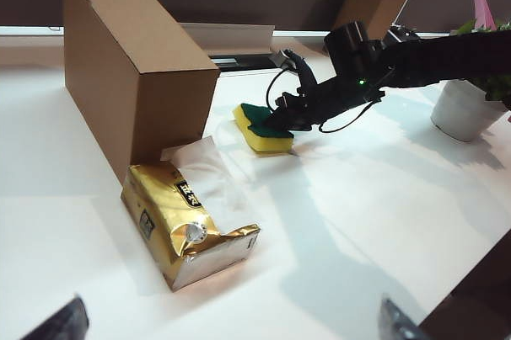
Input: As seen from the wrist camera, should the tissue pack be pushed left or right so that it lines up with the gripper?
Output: Right
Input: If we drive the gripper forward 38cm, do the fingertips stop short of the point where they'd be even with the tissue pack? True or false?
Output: False
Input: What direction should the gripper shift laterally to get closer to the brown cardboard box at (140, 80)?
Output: Left
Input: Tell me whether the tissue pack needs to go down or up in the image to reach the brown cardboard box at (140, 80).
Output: Up
